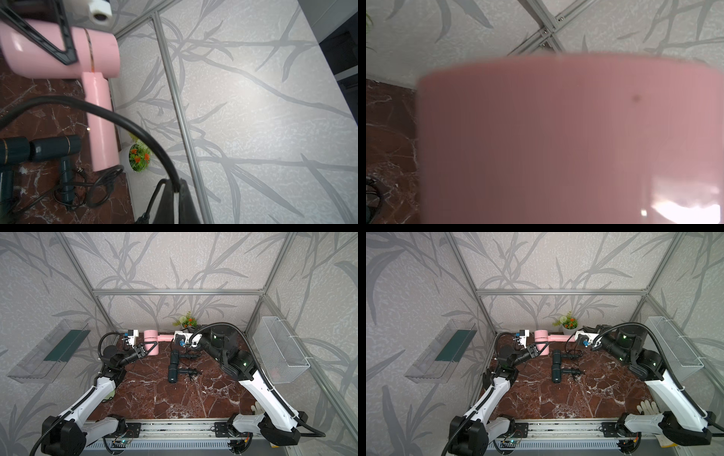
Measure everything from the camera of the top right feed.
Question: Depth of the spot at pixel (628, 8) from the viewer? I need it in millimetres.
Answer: Its depth is about 808 millimetres.

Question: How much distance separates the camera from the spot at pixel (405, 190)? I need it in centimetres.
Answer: Somewhere near 53.2 centimetres.

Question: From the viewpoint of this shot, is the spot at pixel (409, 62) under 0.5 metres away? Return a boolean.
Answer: false

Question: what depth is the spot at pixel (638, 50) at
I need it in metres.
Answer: Maybe 0.785 metres.

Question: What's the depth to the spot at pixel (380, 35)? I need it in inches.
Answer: 24.0 inches.

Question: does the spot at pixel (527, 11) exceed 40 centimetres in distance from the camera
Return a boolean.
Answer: true

